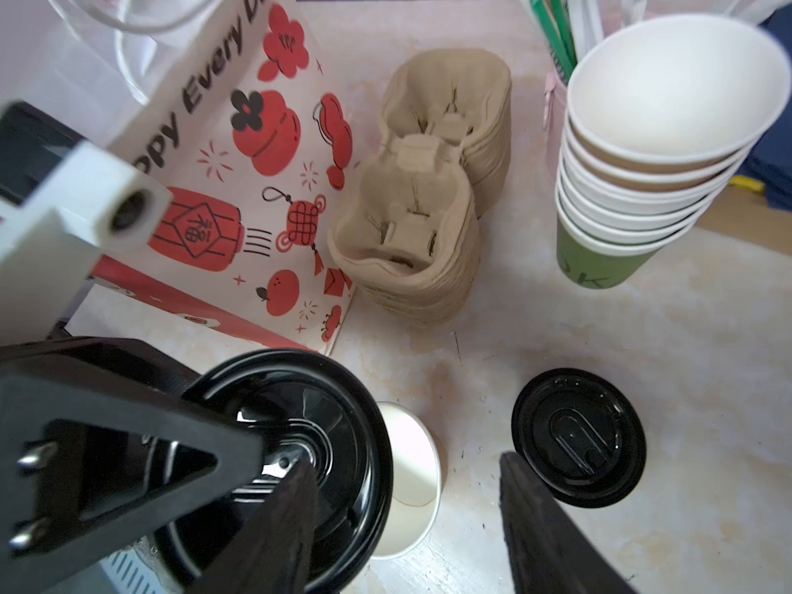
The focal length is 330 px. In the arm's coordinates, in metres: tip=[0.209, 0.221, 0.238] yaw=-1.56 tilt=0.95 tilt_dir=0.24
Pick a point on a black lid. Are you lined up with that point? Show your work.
Black lid: at (575, 423)
Spot straight below the gripper: (487, 464)
Gap right in the image: about 0.074 m
Gap up in the image: about 0.028 m
Image right, in the arm's axes = (cos(yaw), sin(yaw)) = (cos(-1.56), sin(-1.56)) = (0.011, -1.000)
Image up, in the arm's axes = (-sin(yaw), cos(yaw)) = (1.000, 0.011)
Move = gap right * image right + gap up * image up = 0.074 * (0.011, -1.000) + 0.028 * (1.000, 0.011) = (0.029, -0.074) m
Goal = tip + move = (0.209, 0.221) + (0.029, -0.074) = (0.238, 0.147) m
Distance to move = sqrt(0.029^2 + (-0.074)^2) = 0.079 m
Lined up (within 0.02 m)? 0.079 >= 0.02, so no
